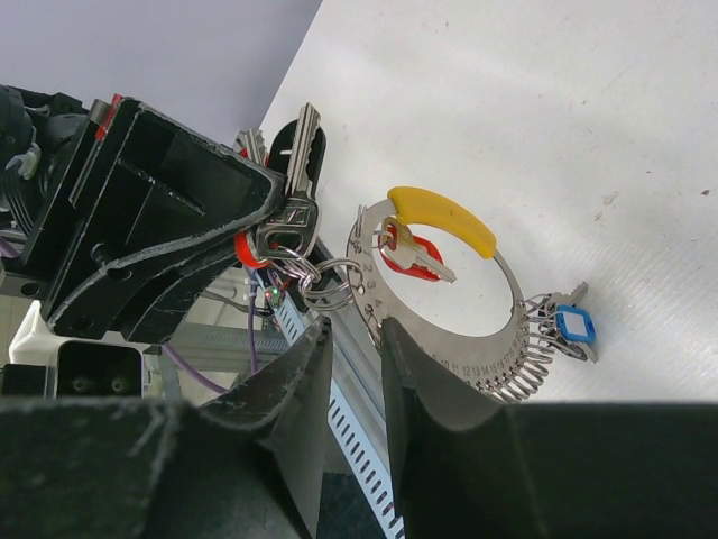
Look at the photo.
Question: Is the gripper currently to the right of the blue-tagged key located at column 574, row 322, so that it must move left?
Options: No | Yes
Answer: No

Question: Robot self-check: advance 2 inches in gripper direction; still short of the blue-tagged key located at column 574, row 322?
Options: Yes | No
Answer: Yes

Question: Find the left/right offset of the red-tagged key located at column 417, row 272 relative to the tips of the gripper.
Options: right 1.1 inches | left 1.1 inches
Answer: right 1.1 inches

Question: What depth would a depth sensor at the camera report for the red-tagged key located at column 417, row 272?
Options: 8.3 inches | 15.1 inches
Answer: 8.3 inches

